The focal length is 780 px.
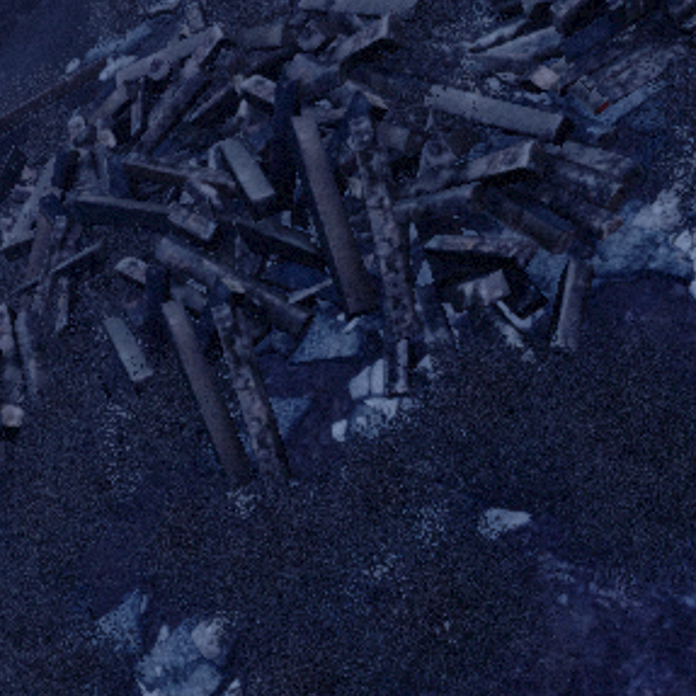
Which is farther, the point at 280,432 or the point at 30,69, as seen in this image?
the point at 30,69

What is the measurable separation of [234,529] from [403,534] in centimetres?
124

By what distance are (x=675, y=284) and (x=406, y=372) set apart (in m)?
1.64

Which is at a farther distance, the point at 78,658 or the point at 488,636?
the point at 78,658

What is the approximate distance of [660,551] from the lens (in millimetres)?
4065

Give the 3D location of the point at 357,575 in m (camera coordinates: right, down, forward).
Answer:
(0.04, 1.37, 4.57)

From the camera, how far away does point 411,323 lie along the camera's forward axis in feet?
18.7

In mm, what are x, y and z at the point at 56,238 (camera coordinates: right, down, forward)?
(-3043, -1120, 7884)

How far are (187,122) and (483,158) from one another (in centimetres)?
407

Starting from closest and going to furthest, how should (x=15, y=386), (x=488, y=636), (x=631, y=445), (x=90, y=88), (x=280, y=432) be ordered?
(x=488, y=636)
(x=631, y=445)
(x=280, y=432)
(x=15, y=386)
(x=90, y=88)

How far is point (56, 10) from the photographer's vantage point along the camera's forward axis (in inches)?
526

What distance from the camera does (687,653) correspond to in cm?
393

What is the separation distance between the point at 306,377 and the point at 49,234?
12.9ft

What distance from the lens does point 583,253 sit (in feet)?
18.2

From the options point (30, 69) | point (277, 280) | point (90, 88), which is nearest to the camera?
point (277, 280)

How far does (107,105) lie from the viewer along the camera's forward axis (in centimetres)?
902

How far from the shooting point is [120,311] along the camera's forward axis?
7.17m

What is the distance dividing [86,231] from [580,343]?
5.19 m

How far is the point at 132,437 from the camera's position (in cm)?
613

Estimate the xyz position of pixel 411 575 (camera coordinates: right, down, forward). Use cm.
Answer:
(34, 133, 445)

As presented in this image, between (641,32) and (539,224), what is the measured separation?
1.74m

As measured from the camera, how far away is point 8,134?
1017 cm

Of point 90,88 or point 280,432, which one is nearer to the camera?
point 280,432
